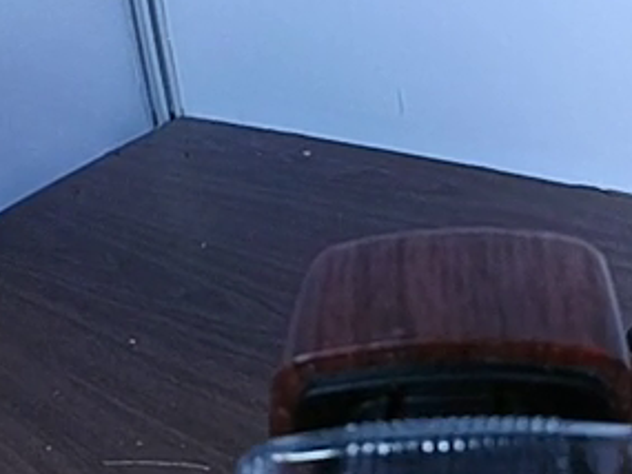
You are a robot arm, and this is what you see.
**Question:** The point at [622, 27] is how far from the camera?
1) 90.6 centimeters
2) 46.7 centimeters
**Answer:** 2)

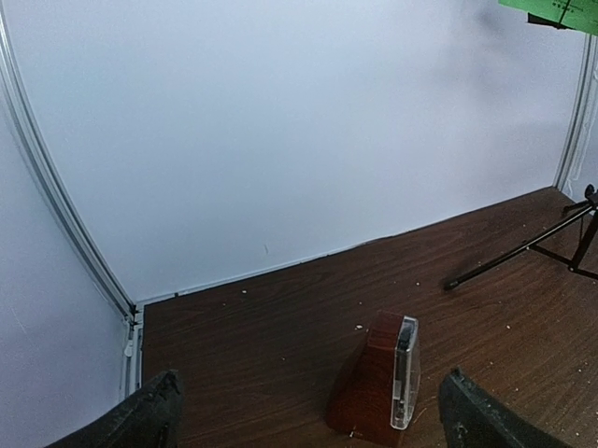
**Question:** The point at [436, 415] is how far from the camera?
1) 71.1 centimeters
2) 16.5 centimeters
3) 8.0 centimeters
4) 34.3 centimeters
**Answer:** 4)

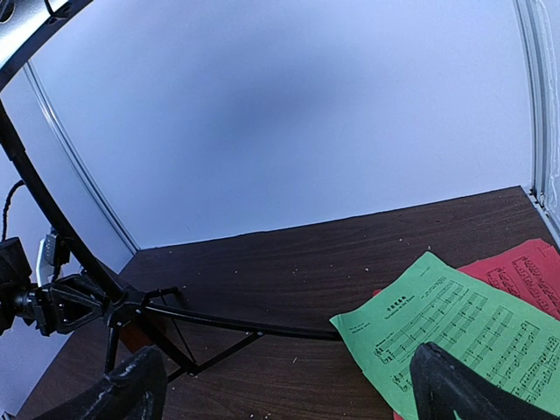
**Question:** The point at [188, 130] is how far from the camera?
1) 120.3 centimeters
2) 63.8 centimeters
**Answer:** 2)

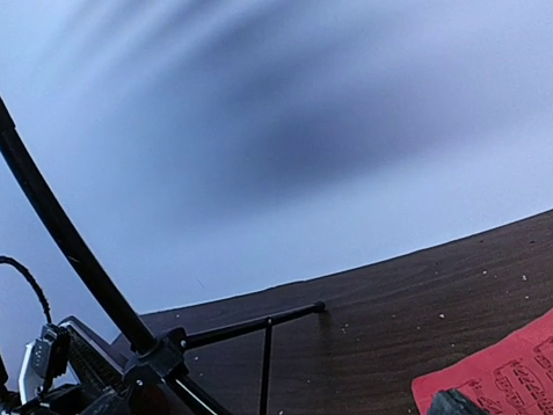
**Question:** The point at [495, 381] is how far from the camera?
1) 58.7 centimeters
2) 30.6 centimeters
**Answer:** 2)

